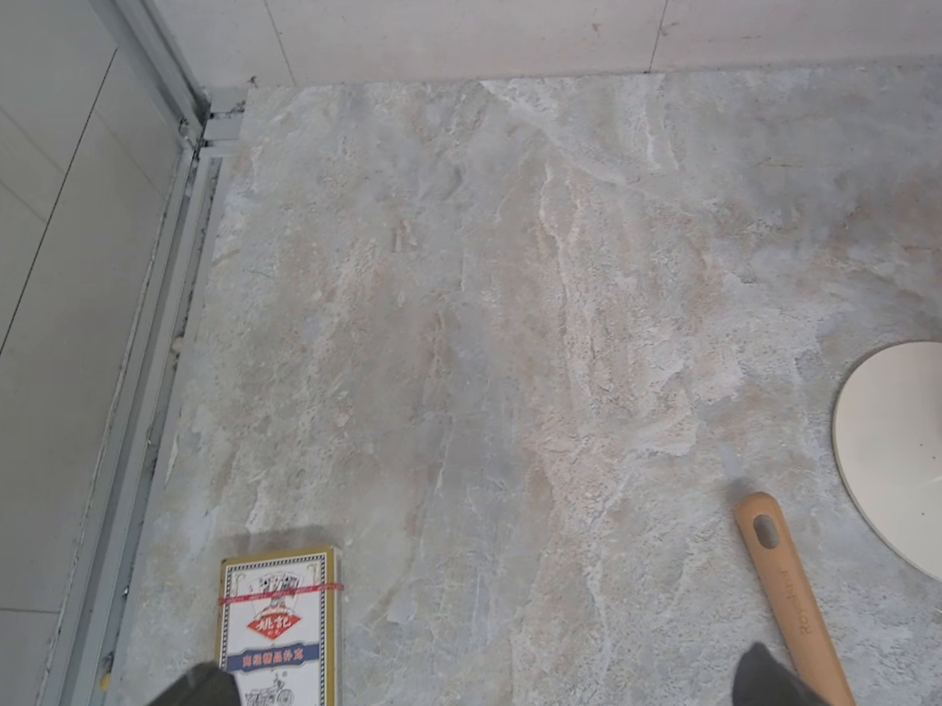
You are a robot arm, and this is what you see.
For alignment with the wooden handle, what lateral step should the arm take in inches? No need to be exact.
right: 6
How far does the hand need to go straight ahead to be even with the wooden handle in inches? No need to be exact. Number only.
6
